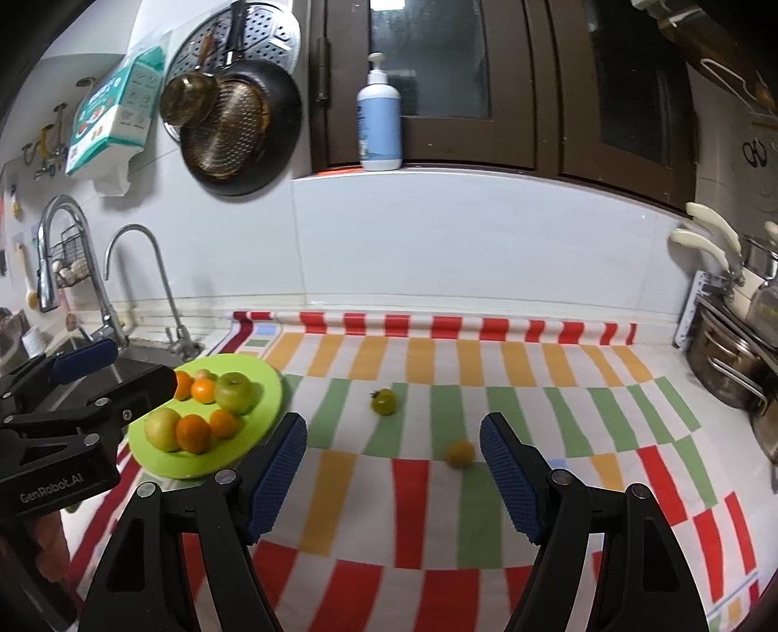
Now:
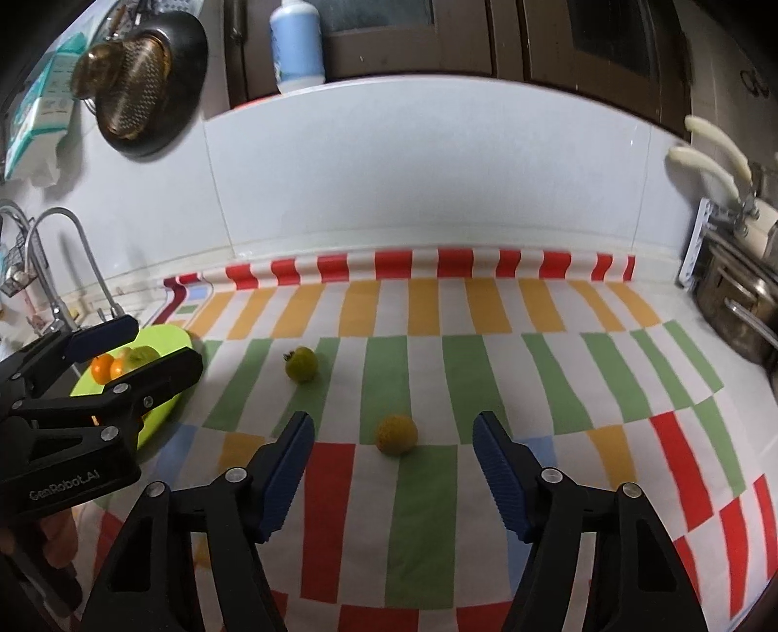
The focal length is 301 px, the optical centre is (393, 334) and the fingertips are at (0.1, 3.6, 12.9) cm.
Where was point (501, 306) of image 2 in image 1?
[528, 365]
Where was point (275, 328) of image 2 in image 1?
[351, 371]
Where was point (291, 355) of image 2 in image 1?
[376, 394]
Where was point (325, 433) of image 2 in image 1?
[405, 452]
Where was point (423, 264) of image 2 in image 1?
[469, 328]
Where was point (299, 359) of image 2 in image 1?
[385, 398]
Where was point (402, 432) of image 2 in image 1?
[464, 453]
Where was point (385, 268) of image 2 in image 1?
[439, 330]
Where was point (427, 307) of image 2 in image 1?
[473, 364]
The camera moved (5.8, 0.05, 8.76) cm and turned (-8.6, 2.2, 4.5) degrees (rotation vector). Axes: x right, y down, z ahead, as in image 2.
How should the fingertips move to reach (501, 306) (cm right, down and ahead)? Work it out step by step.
Same point in image 1: (528, 365)
Lens distortion: too large to triangulate
Estimated depth ≈ 31.0 cm
Right of the camera ≈ 11.8 cm
Down from the camera ≈ -3.0 cm
Offset = (right, down, depth) - fingertips = (11.8, -3.0, 31.0) - (0.1, 3.6, 12.9) = (11.7, -6.6, 18.1) cm
Between the fingers? no
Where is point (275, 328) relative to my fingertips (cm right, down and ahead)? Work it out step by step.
Same point in image 1: (351, 371)
Lens distortion: too large to triangulate
Estimated depth ≈ 30.7 cm
Right of the camera ≈ -12.7 cm
Down from the camera ≈ -0.6 cm
Offset = (right, down, depth) - fingertips = (-12.7, -0.6, 30.7) - (0.1, 3.6, 12.9) = (-12.8, -4.2, 17.8) cm
Between the fingers? no
